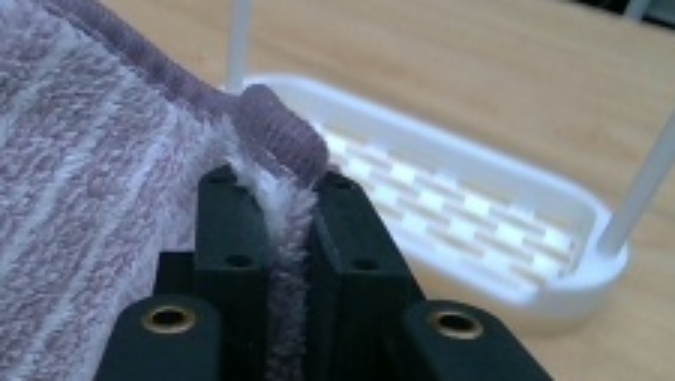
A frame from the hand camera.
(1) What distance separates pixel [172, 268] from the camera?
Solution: 3.3 inches
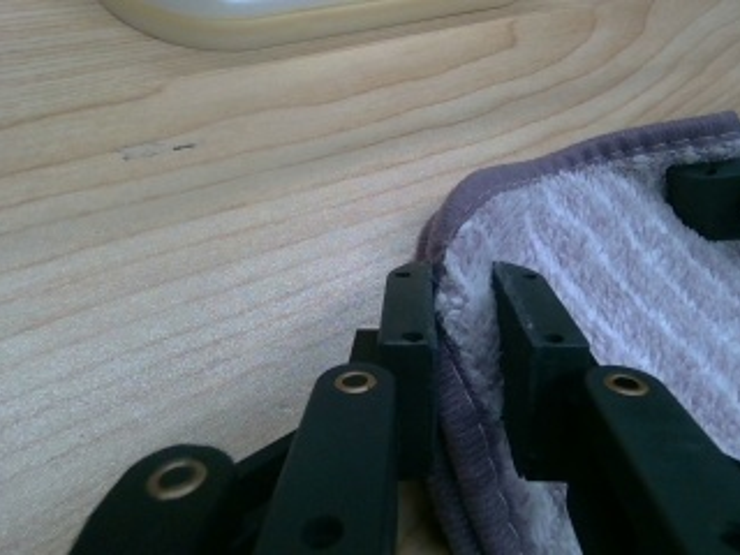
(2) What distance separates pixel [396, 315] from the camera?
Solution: 3.2 inches
